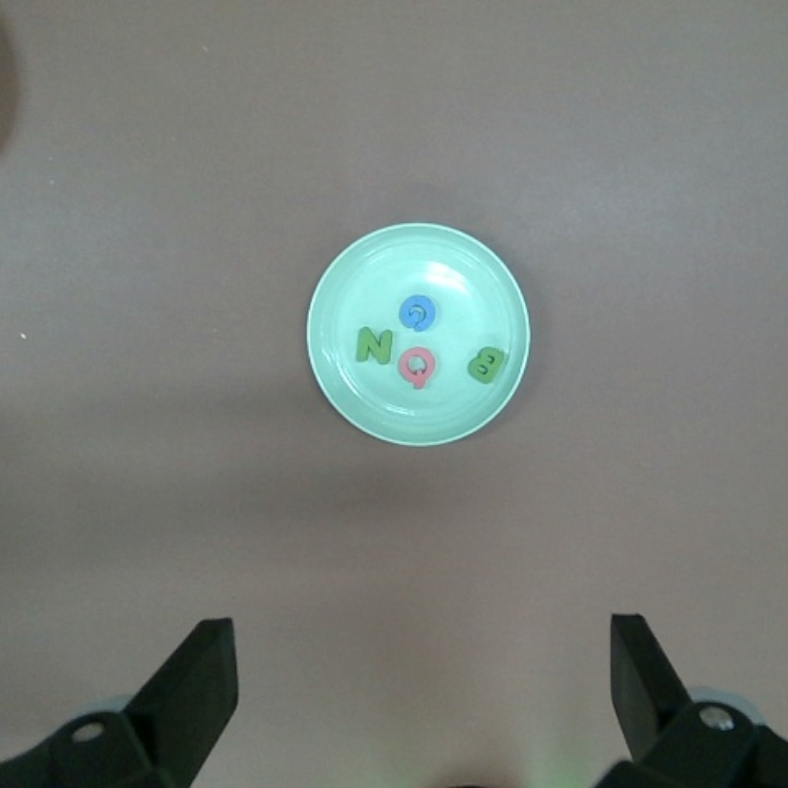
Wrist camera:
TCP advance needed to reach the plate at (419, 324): 43.2 cm
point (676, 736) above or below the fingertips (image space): below
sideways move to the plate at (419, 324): left 2.7 cm
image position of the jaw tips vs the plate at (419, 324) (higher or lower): lower
